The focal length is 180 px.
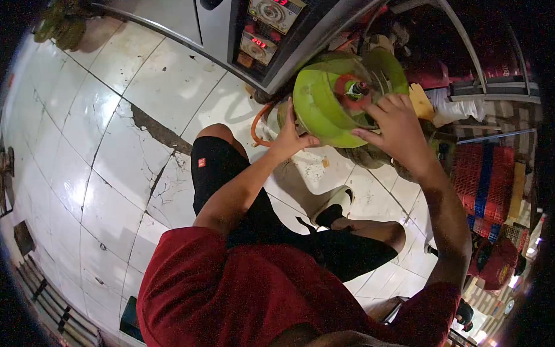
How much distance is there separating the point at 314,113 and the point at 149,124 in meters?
0.699

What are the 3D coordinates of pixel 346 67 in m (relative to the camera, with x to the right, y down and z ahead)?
(0.160, -0.240, 0.339)

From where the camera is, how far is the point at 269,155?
1.509ft

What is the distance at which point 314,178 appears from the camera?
0.874 metres

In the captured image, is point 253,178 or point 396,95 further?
point 253,178

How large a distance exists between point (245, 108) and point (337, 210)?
2.128 ft

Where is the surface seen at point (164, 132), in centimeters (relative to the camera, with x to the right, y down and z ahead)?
(-48.5, -17.8, 66.1)

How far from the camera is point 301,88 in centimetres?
37.5

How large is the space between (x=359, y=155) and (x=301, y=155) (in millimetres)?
271

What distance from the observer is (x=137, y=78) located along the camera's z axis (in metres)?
0.575

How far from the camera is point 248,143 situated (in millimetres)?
755

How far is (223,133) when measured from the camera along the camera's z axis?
0.478m

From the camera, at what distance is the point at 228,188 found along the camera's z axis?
394 mm

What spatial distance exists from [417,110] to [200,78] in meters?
1.254

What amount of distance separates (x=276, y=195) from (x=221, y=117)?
0.422 meters

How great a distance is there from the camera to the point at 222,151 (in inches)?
18.56

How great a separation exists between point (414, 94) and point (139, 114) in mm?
1508

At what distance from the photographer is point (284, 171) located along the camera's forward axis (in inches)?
32.50

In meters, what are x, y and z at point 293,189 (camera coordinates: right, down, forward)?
(0.073, 0.074, 0.854)
